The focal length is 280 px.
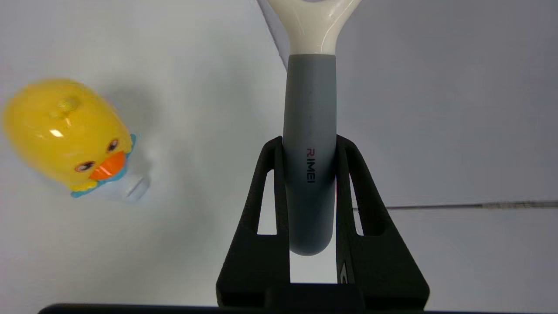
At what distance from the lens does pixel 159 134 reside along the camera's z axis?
281 mm

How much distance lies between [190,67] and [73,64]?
0.360 feet

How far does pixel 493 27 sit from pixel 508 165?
0.088 meters

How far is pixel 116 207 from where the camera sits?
0.247 m

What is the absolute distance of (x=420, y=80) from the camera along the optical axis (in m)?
0.214

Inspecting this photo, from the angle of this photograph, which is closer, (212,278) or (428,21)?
(428,21)

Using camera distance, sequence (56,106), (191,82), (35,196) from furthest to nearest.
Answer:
(191,82)
(35,196)
(56,106)

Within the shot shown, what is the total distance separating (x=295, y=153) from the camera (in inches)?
4.89

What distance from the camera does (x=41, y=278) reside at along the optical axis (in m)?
0.210

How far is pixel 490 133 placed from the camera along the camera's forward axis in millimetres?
187

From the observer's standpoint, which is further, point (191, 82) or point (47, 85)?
point (191, 82)

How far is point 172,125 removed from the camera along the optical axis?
11.44 inches

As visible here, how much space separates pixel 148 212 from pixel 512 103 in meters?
0.291

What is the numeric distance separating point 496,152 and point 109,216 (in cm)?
30.4

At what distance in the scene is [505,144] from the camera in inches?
7.16

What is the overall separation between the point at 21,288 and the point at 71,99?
149mm

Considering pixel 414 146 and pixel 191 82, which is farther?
pixel 191 82

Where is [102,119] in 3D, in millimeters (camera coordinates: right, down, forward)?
(-112, -25, 177)

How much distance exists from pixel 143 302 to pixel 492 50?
0.316 meters

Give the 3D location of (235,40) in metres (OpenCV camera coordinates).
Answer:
(-0.058, -0.154, 0.366)

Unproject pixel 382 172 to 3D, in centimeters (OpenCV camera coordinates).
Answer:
(9.8, 1.4, 26.8)

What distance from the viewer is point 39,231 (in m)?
0.217

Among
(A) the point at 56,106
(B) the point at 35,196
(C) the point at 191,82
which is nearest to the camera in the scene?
(A) the point at 56,106
